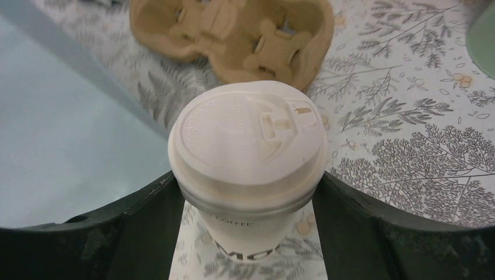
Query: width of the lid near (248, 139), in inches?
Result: 3.0
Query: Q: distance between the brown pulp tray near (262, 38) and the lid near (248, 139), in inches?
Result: 7.3
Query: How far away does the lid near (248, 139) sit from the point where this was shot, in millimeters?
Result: 120
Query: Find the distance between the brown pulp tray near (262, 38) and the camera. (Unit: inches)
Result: 10.5
